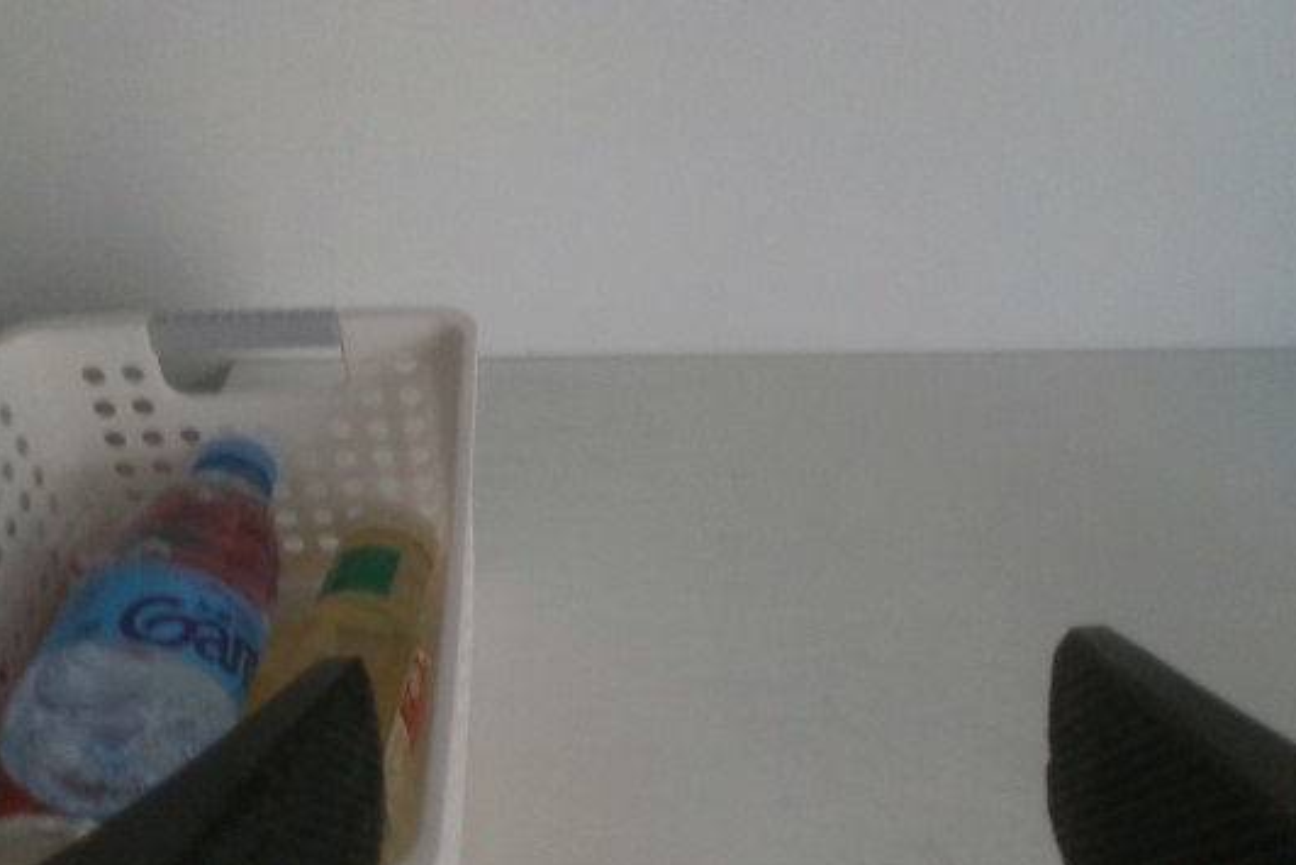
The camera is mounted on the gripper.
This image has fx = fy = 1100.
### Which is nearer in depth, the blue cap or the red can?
red can

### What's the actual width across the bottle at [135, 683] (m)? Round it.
0.06

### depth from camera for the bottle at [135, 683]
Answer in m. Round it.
0.33

